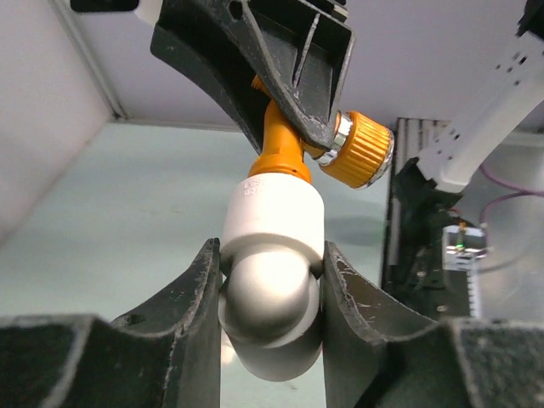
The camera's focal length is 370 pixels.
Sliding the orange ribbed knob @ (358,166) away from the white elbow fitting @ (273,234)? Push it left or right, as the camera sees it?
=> Right
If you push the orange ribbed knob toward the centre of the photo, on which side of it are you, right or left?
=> Right
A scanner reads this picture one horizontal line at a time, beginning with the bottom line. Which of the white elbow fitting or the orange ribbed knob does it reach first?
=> The white elbow fitting
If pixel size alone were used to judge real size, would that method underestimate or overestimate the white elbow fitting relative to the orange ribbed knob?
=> Overestimate
